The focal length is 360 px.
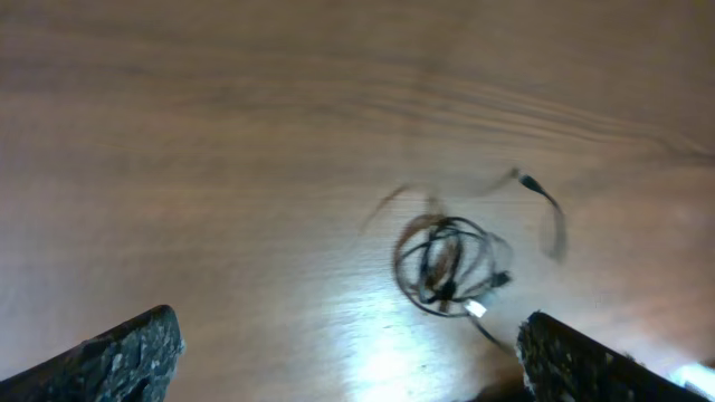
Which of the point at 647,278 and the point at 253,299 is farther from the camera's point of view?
the point at 647,278

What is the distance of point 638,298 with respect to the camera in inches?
20.51

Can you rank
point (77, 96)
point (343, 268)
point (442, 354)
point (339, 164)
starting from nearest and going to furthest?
point (77, 96) < point (339, 164) < point (343, 268) < point (442, 354)

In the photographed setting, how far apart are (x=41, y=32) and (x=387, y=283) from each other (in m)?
0.292

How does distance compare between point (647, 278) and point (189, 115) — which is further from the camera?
point (647, 278)

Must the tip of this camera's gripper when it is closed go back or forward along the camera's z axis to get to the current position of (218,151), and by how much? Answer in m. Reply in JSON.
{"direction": "forward", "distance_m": 0.150}

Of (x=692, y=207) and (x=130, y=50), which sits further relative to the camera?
(x=692, y=207)

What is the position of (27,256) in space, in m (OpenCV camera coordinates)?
(-0.201, 0.033, 0.218)

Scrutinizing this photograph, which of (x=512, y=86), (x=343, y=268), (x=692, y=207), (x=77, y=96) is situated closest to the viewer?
(x=77, y=96)

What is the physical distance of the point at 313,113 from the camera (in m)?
0.265

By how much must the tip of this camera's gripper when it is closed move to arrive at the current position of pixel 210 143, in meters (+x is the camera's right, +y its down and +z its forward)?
(-0.098, -0.073, 0.147)

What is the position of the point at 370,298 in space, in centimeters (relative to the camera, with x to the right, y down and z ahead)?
(1.1, 8.8, 32.9)

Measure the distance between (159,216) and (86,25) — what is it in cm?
11.7

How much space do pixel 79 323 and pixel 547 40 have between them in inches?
17.26

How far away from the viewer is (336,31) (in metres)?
0.256

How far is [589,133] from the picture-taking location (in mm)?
387

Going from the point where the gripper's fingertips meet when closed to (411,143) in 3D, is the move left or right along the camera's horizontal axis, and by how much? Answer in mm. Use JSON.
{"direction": "right", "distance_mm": 46}

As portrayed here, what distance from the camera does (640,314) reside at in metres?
0.537

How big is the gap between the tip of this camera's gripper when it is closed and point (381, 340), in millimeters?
271

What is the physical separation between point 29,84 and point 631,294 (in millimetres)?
680

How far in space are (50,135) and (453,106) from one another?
0.926ft

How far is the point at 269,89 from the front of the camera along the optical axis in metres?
0.249

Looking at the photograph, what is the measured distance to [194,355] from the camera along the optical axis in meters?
0.276

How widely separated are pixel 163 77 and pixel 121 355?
199 millimetres

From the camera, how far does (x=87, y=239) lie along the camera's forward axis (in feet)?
0.749

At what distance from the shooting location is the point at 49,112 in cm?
20.5

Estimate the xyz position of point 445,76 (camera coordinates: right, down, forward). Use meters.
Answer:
(0.072, -0.104, 0.300)
